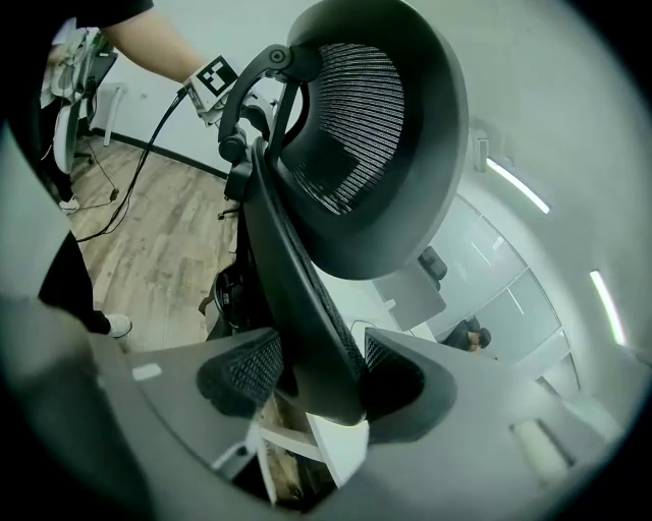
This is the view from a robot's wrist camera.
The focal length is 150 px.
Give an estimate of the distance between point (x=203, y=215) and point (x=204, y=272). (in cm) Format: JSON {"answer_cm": 62.5}
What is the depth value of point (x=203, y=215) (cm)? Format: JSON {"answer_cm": 118.6}
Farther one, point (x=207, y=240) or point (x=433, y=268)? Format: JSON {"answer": "point (x=433, y=268)"}
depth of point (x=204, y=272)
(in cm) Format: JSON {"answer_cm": 92.6}
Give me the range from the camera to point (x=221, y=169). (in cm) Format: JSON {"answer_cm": 159.5}
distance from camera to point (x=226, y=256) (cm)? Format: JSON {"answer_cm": 113.6}
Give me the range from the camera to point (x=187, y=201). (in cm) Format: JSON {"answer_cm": 112.6}
